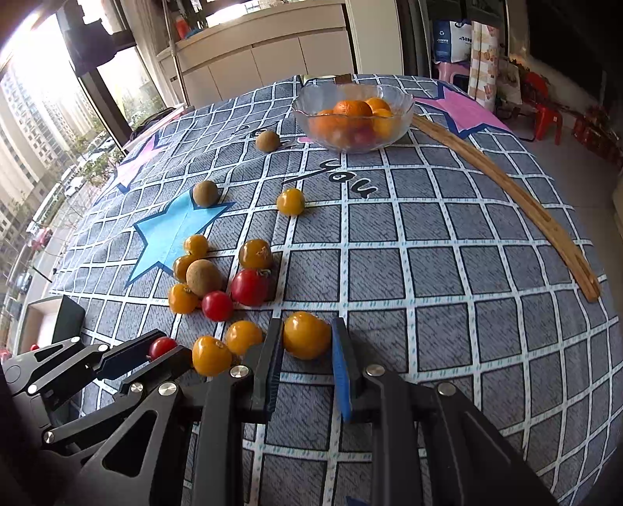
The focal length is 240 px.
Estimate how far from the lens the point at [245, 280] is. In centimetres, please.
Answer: Approximately 13.7cm.
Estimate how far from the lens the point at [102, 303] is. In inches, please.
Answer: Approximately 7.2in.
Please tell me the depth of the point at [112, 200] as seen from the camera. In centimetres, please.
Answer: I'd say 30.6cm.
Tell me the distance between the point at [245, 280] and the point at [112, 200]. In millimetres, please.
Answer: About 367mm.
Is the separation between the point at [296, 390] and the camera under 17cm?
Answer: Yes.
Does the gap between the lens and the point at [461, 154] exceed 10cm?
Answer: Yes.
